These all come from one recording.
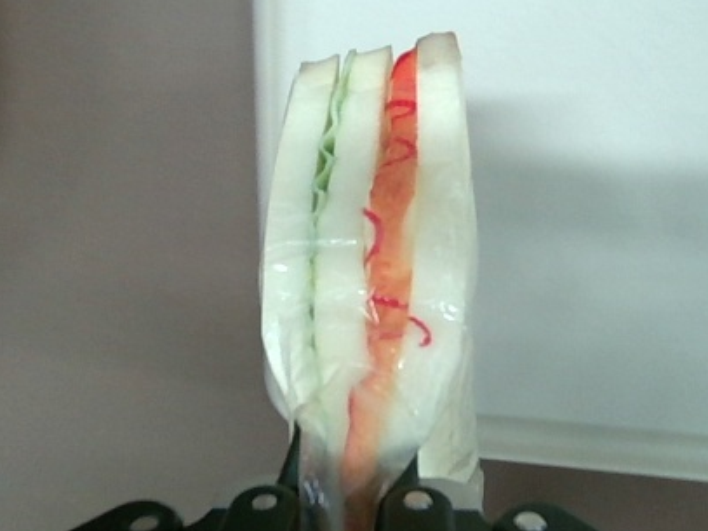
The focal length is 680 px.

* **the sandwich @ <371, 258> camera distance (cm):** 13.8
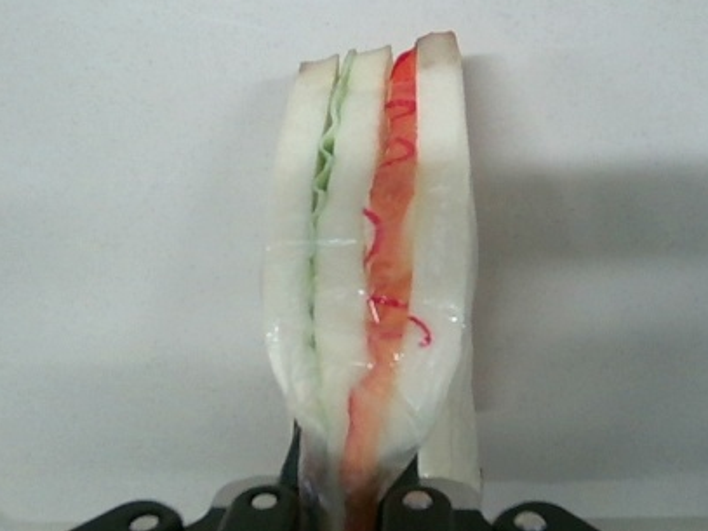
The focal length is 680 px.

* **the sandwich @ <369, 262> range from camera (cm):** 14.5
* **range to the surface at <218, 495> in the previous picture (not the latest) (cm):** 39.1
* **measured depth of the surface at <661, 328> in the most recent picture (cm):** 22.3
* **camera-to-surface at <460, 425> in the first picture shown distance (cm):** 16.6
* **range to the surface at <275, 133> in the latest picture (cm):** 22.5
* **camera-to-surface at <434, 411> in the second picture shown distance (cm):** 13.9
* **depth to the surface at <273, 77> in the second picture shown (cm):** 22.0
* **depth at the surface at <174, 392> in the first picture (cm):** 37.5
